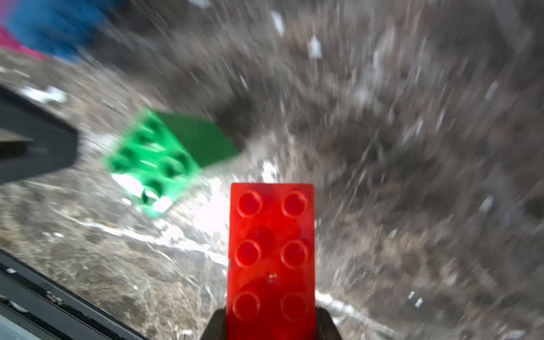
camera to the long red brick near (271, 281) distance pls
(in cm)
7.9 centimetres

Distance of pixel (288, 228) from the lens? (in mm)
82 millimetres

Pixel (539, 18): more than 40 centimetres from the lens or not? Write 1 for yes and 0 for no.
0

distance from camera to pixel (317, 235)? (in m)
0.175 metres

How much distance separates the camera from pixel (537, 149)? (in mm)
155 millimetres

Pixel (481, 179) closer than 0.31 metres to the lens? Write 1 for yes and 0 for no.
1

